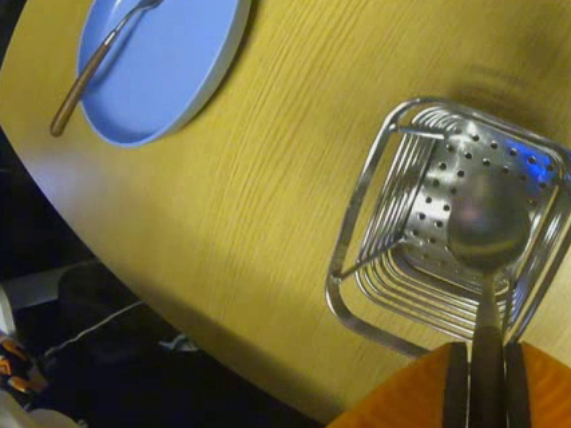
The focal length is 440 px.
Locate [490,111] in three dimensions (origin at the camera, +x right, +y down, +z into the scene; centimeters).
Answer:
(10.4, -6.2, 20.5)

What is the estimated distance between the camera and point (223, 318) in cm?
34.1

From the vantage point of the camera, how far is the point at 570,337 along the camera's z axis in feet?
0.647

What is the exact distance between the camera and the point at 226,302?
334 mm

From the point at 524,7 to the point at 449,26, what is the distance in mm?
44

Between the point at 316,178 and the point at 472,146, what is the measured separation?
0.333ft

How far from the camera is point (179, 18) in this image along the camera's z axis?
0.321 meters

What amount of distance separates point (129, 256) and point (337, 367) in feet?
0.746

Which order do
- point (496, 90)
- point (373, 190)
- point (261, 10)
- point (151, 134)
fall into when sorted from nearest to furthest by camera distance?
point (496, 90)
point (373, 190)
point (261, 10)
point (151, 134)

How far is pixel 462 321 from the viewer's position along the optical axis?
23.3 cm

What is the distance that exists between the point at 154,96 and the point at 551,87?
0.966 ft

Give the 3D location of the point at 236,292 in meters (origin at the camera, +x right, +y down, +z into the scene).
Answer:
(-0.041, 0.065, 0.326)

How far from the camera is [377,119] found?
0.242 metres

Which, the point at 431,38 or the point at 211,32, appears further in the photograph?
the point at 211,32

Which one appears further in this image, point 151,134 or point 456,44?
point 151,134

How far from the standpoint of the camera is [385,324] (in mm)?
262

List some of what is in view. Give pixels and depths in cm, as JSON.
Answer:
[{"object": "holder", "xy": [432, 206], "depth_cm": 22.0}]

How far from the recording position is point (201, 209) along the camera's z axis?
1.084 ft
